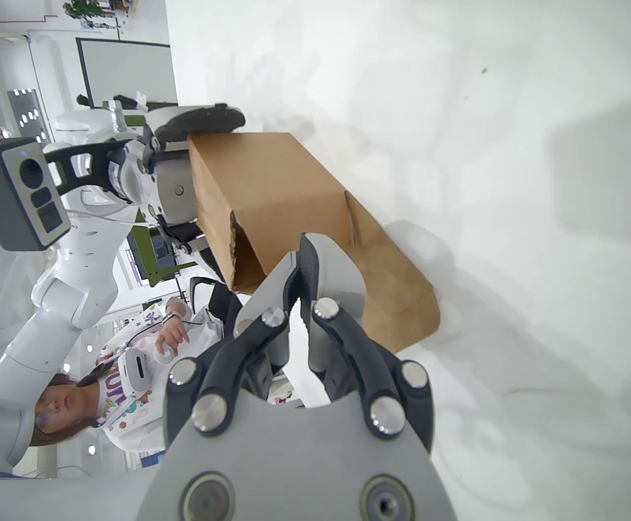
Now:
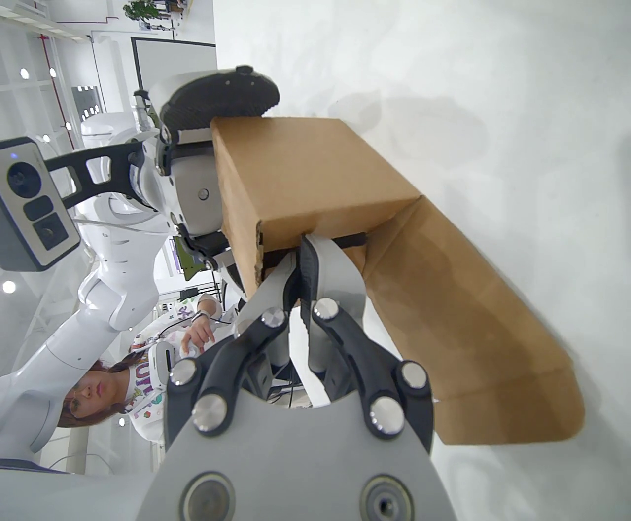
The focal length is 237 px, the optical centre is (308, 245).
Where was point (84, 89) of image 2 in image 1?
[21, 92]
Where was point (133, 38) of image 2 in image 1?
[78, 39]
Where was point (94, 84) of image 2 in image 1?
[32, 87]
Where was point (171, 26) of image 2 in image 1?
[115, 24]
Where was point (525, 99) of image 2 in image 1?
[393, 120]
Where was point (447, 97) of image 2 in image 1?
[353, 118]
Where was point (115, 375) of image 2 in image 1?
[84, 388]
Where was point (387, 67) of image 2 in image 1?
[315, 93]
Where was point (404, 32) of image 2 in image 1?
[324, 69]
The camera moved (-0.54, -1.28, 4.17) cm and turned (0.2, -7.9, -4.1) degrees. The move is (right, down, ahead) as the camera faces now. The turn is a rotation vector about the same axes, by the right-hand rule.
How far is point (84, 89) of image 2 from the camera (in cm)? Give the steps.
In image 1: (21, 92)
Lens distortion: too large to triangulate
Estimated depth ≈ 460.1 cm
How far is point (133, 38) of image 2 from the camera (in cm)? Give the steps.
In image 1: (78, 39)
Lens distortion: too large to triangulate
Estimated depth ≈ 105.9 cm
